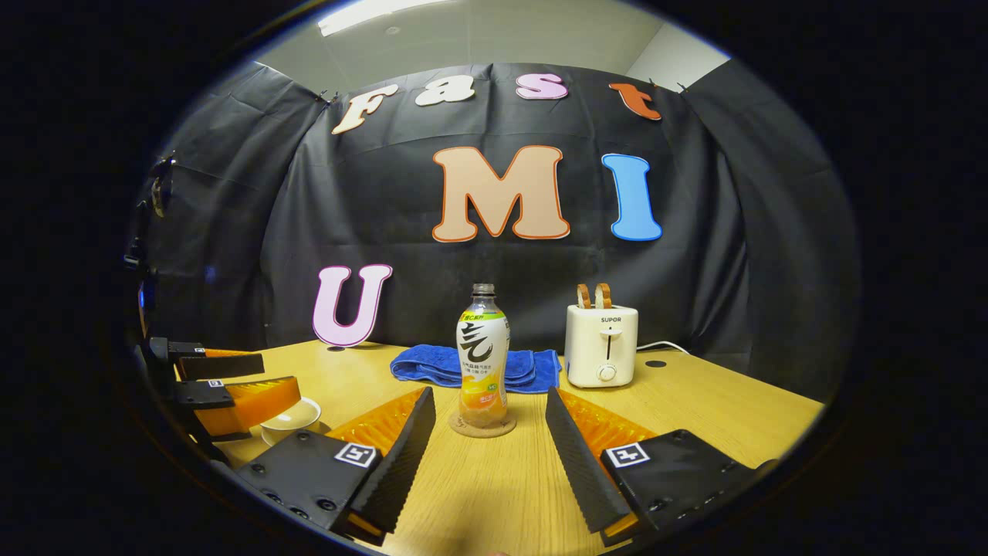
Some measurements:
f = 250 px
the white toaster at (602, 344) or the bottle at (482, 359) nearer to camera bottle
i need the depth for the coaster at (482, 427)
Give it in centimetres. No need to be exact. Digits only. 28
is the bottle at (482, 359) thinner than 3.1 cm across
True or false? False
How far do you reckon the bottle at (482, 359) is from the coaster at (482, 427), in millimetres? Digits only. 123
